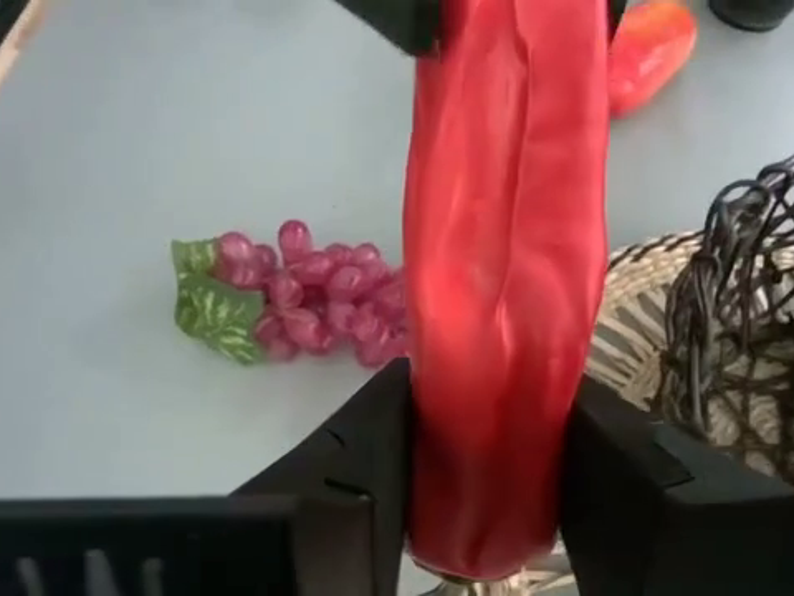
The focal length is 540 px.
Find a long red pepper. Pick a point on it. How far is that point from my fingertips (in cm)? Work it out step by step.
Where the fingertips would meet: at (487, 384), depth: about 10.9 cm
Long red pepper: at (507, 242), depth: about 7.8 cm
Forward = object depth - fingertip depth = 7.8 - 10.9 = -3.1 cm
Right of the fingertips: about 0.0 cm
Down from the fingertips: about -2.6 cm
Straight-line distance = sqrt(forward^2 + right^2 + down^2) = sqrt((-3.1)^2 + 0.0^2 + (-2.6)^2) = 4.0 cm
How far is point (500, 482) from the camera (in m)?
0.083
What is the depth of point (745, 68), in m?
0.423
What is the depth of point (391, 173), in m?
0.352
